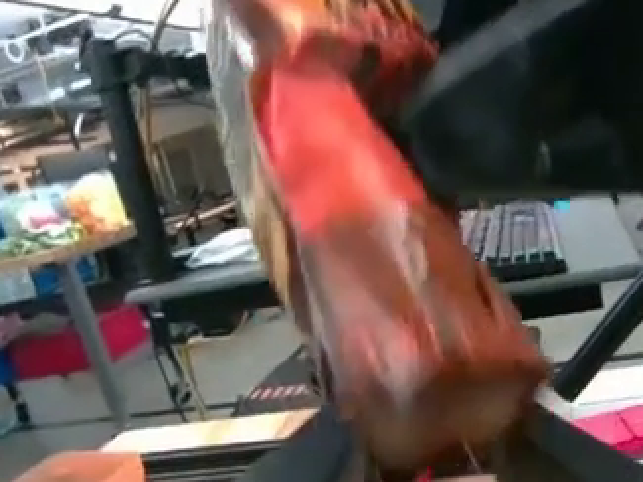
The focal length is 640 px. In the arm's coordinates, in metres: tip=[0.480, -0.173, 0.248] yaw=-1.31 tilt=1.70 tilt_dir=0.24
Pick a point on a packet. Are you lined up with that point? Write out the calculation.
Packet: at (321, 54)
Where the gripper would land, going straight down: (429, 418)
Error right in the image ≈ -0.006 m
Error up in the image ≈ -0.004 m
Image right, in the arm's axes = (cos(yaw), sin(yaw)) = (cos(-1.31), sin(-1.31)) = (0.258, -0.966)
Image up, in the arm's axes = (-sin(yaw), cos(yaw)) = (0.966, 0.258)
Move = error right × image right + error up × image up = -0.006 × (0.258, -0.966) + (-0.004) × (0.966, 0.258) = (-0.005, 0.005) m
New position = tip + move = (0.480, -0.173) + (-0.005, 0.005) = (0.475, -0.168) m
Length of the move = √((-0.005)² + 0.005²) = 0.007 m
Lined up (within 0.02 m)? 0.007 < 0.02, so yes
